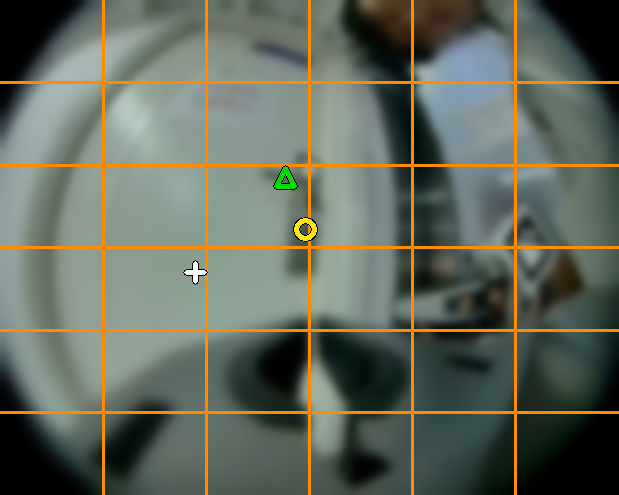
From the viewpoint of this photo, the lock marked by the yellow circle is 0.349 m away.
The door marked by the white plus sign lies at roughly 0.249 m from the camera.
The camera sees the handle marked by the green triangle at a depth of 0.273 m.
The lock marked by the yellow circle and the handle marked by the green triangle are 0.129 m apart.
